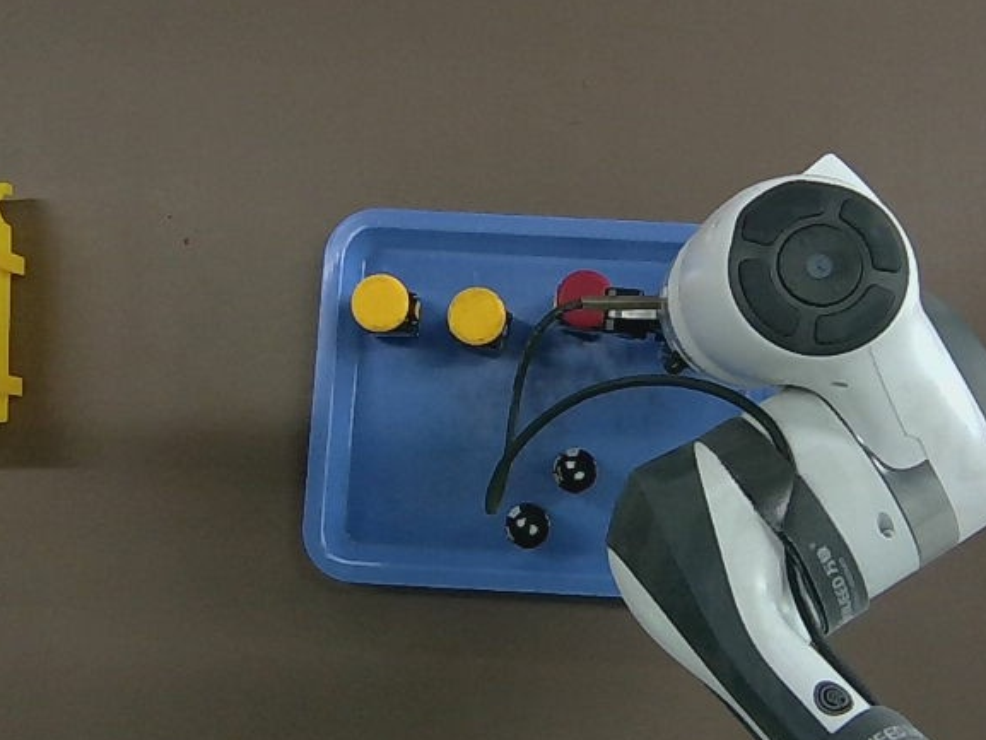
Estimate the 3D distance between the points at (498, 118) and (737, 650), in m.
0.53
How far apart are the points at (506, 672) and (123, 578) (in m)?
0.28
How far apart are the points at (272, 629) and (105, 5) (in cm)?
48.1
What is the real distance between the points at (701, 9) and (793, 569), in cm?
54.2
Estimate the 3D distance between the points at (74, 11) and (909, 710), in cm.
80.0
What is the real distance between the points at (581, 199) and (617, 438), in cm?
18.1
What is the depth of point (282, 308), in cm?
85.9
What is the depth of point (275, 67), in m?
0.88
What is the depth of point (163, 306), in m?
0.86
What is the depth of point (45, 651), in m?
0.82
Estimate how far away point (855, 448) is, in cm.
47.1
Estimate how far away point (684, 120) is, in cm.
87.9
